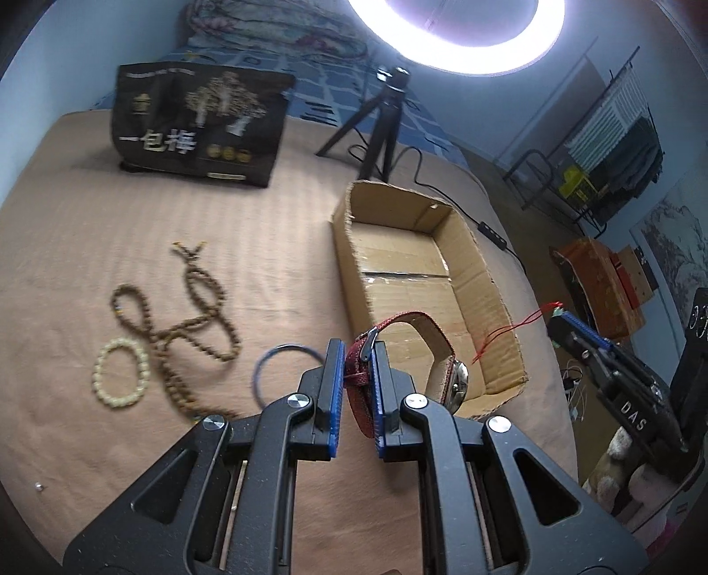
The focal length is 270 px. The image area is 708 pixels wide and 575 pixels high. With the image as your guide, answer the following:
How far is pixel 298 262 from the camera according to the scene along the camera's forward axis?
0.28 metres

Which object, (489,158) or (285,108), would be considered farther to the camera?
(489,158)

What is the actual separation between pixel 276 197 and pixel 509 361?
13.41 inches

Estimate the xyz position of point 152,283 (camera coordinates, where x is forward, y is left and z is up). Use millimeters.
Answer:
(206, 192, -3)

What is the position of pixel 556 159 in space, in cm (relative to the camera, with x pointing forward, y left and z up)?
(149.1, -150.7, 90.5)

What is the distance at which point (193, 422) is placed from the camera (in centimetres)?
16.6

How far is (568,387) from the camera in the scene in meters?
0.74

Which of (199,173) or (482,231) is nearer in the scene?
(199,173)

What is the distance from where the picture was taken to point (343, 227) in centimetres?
27.7

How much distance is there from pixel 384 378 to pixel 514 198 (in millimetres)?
1982

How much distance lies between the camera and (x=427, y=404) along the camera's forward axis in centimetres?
7.7

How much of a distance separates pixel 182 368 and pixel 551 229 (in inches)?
89.42

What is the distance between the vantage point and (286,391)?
21.1 centimetres

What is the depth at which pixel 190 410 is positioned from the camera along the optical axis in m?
0.17

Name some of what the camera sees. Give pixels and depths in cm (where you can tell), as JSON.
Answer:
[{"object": "tan bed cover", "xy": [89, 199]}, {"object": "open brown cardboard box", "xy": [485, 283], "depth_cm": 30.9}, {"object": "pale bead bracelet", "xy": [121, 372]}, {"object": "wristwatch", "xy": [409, 354], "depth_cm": 27.0}, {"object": "thin blue bangle", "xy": [266, 363]}, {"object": "long brown bead string", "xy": [192, 323]}]

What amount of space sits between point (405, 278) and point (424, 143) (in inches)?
19.03

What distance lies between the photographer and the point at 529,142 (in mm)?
1672

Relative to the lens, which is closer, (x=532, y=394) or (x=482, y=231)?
(x=532, y=394)
